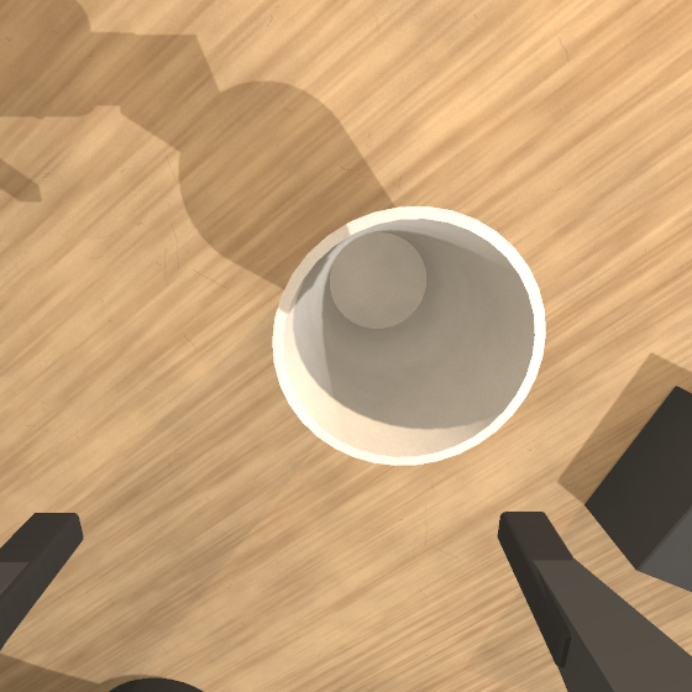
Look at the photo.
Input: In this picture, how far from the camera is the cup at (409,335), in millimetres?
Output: 201
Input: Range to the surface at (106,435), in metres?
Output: 0.239
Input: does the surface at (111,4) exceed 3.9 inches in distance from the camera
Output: Yes.
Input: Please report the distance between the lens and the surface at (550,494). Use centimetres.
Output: 25.7
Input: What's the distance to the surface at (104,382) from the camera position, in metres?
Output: 0.228
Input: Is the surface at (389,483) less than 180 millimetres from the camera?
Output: No.
